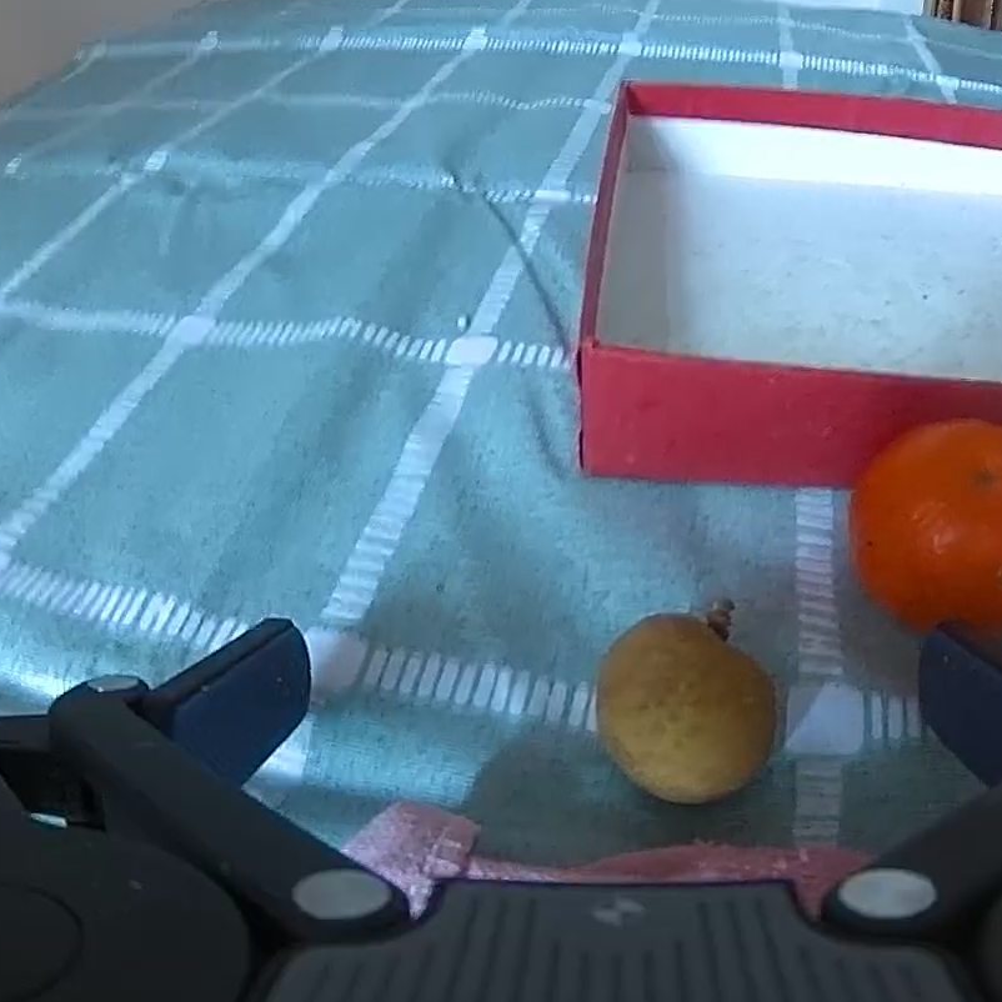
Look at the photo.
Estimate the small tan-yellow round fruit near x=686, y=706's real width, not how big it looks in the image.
1.1 inches

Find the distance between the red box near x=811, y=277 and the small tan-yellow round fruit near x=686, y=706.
6.9 inches

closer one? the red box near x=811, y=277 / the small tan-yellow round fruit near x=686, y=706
the small tan-yellow round fruit

